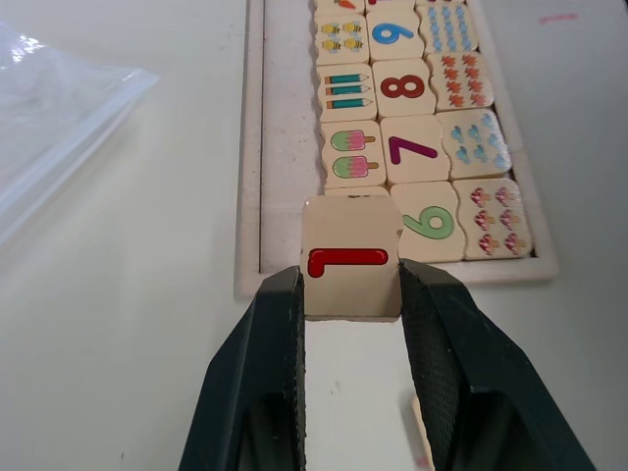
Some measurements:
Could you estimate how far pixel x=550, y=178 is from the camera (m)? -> Roughly 0.167 metres
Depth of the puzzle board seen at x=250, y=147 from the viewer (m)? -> Roughly 0.184 metres
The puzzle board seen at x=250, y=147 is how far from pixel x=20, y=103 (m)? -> Roughly 0.121 metres
